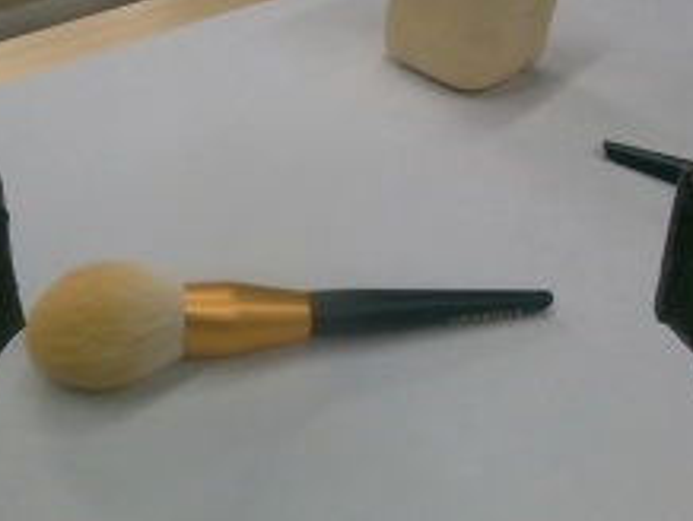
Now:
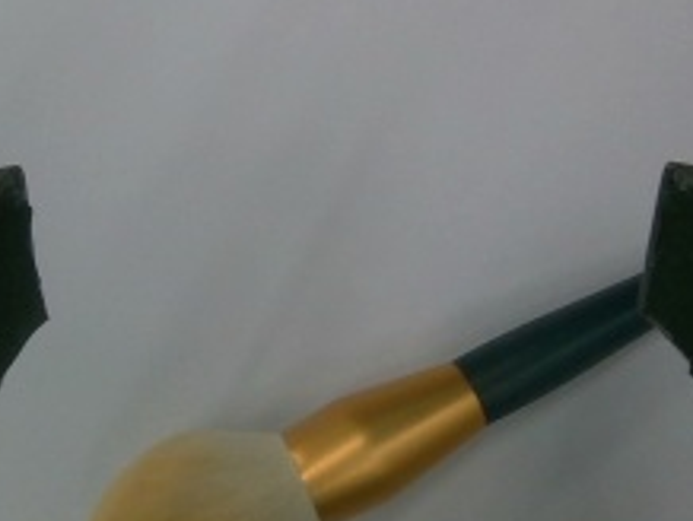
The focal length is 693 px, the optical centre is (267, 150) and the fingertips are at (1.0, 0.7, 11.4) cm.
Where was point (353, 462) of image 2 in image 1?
[219, 304]
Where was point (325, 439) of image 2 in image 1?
[208, 290]
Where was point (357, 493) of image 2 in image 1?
[213, 328]
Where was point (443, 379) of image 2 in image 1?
[295, 295]
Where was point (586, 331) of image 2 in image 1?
[403, 301]
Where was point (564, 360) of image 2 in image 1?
[378, 311]
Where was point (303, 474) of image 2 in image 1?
[186, 301]
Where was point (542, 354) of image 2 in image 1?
[364, 302]
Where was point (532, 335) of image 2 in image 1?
[366, 294]
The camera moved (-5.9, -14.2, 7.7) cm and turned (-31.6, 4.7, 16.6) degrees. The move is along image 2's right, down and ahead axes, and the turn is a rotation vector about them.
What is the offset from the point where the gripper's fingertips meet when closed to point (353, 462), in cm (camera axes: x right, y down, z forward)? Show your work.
In image 1: (219, 304)
Lens distortion: small
Without the rotation = (219, 304) rotated by (31.6, -4.7, -16.6) degrees = (149, -68)
Disparity in y = -68 - 462 = -530 px
Pixels from centre = -68 - 150 = -218 px
Depth = (focal length × move down - pixels from centre × move ahead) / disparity = (693 × (-14.2) - (-218) × 7.7) / (-530) = (-9840.6 - (-1678.6)) / (-530) = -8162 / (-530) = 15.4 cm
Right of the camera = (x - centre x) × depth / focal length = (353 - 267) × 15.4 / 693 = 1.9 cm
Down from the camera = (y - centre y) × depth / focal length = (462 - 150) × 15.4 / 693 = 6.9 cm
Offset = (right, down, depth) - fingertips = (1.9, 6.9, 15.4) - (1.0, 0.7, 11.4) = (0.9, 6.2, 4.0) cm
Between the fingers? no
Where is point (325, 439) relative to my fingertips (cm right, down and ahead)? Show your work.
In image 1: (208, 290)
Lens distortion: small
Without the rotation = (208, 290) rotated by (31.6, -4.7, -16.6) degrees = (133, -79)
Disparity in y = -79 - 439 = -518 px
Pixels from centre = -79 - 150 = -229 px
Depth = (focal length × move down - pixels from centre × move ahead) / disparity = (693 × (-14.2) - (-229) × 7.7) / (-518) = (-9840.6 - (-1763.3)) / (-518) = -8077.3 / (-518) = 15.6 cm
Right of the camera = (x - centre x) × depth / focal length = (325 - 267) × 15.6 / 693 = 1.3 cm
Down from the camera = (y - centre y) × depth / focal length = (439 - 150) × 15.6 / 693 = 6.5 cm
Offset = (right, down, depth) - fingertips = (1.3, 6.5, 15.6) - (1.0, 0.7, 11.4) = (0.3, 5.8, 4.2) cm
Between the fingers? no
